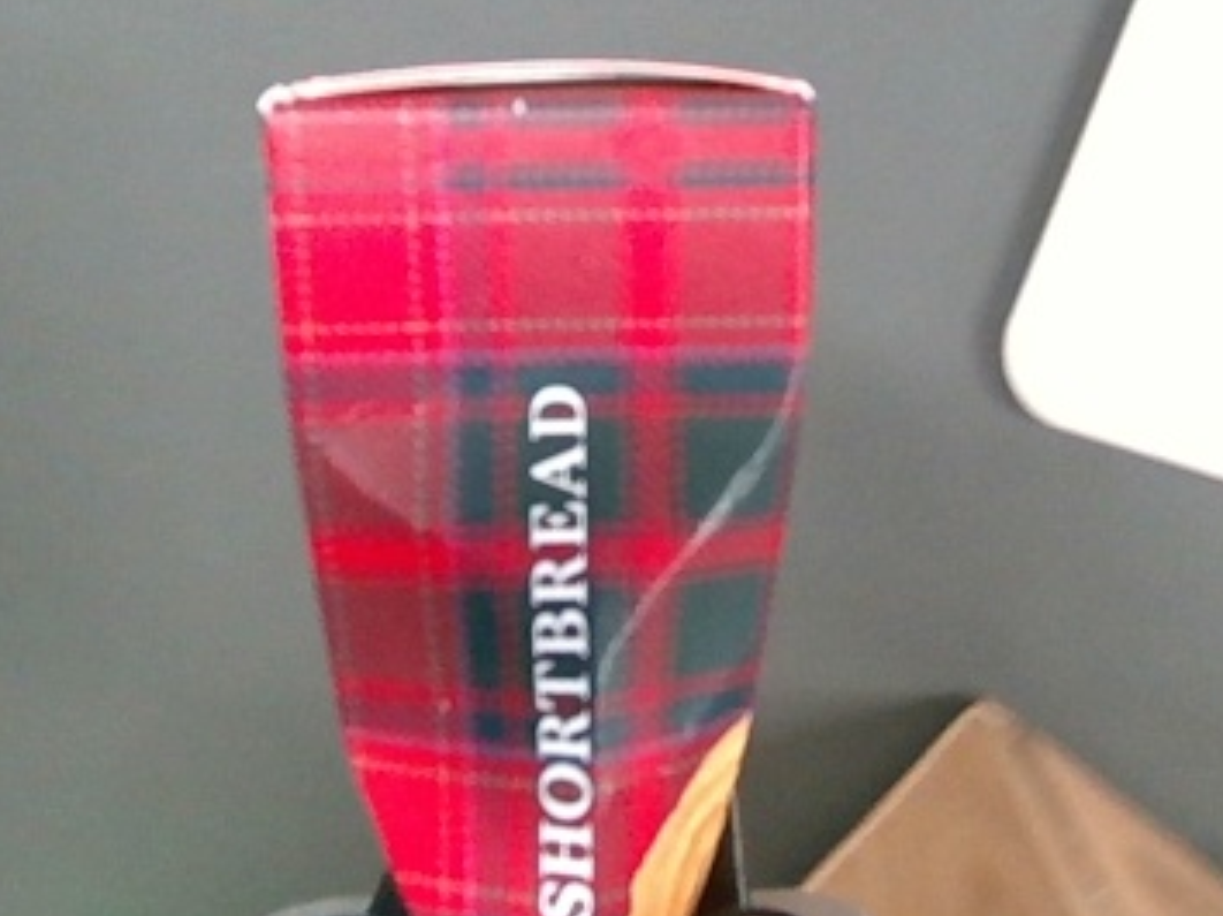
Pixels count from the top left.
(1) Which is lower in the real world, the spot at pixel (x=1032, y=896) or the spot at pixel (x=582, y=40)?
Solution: The spot at pixel (x=582, y=40).
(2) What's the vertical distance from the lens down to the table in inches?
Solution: 19.7 in.
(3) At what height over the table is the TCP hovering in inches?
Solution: 14.1 in.
